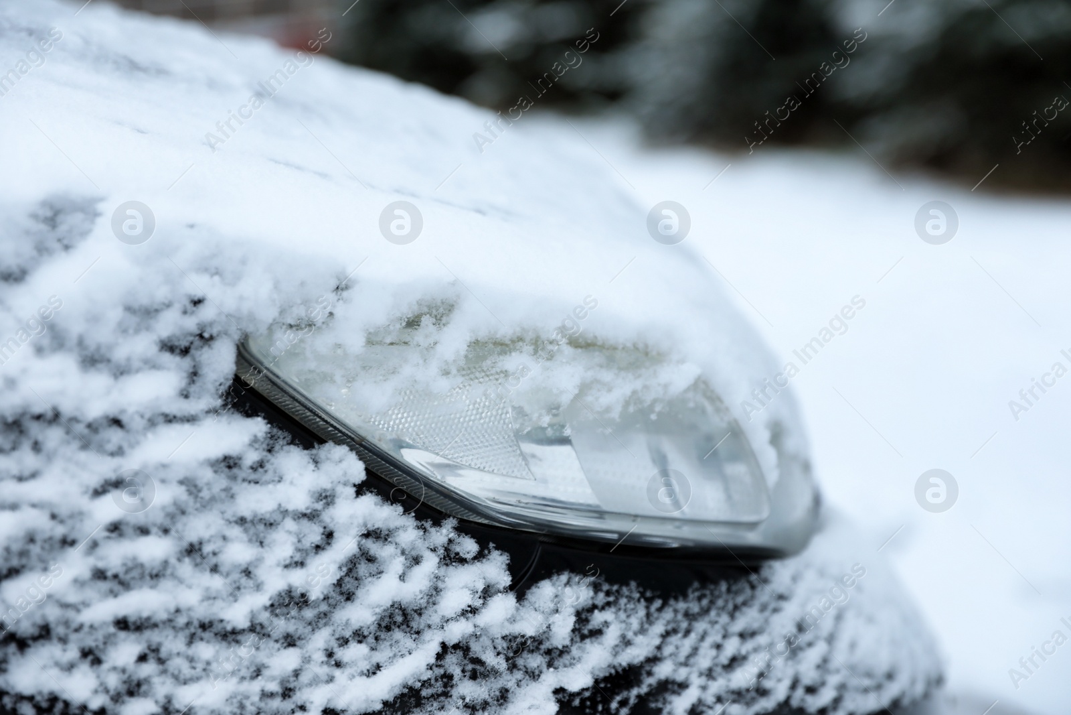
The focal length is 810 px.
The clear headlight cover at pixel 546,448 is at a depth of 0.660 m.
